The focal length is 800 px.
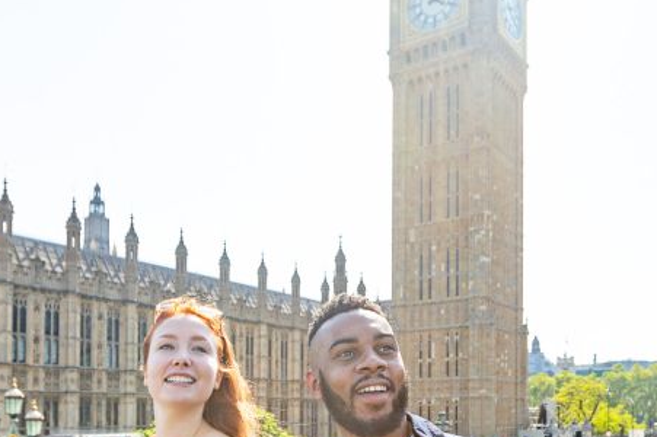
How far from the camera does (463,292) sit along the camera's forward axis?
184ft

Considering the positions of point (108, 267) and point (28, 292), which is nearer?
point (28, 292)

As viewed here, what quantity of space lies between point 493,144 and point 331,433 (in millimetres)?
23711

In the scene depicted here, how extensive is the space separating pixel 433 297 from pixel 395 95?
15.6 meters

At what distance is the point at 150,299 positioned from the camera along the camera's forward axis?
41.5 meters

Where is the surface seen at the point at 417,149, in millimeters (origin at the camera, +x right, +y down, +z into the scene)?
(6581, -5114, 59302)

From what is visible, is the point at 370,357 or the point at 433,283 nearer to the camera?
the point at 370,357

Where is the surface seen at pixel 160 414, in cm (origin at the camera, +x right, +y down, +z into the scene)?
(-65, 76, 311)

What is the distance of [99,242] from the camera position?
217ft

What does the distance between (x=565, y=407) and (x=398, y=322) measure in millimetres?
18533

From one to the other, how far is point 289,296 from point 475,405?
17154 mm

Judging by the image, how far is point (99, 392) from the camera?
37.6 meters

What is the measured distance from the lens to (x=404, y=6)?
2377 inches

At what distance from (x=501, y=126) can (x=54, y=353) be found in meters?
36.2

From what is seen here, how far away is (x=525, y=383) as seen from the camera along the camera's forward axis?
6118 centimetres

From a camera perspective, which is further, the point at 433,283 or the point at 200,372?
the point at 433,283

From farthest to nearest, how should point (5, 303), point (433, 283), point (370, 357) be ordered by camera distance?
point (433, 283) → point (5, 303) → point (370, 357)

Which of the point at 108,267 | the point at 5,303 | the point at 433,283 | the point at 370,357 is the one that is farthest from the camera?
the point at 433,283

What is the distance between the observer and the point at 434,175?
58.2 metres

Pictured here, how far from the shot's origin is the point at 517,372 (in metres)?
59.9

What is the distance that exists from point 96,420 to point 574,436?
23.6 meters

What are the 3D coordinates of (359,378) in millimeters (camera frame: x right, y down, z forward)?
(104, 542, 2718)

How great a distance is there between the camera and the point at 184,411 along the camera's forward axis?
3063mm
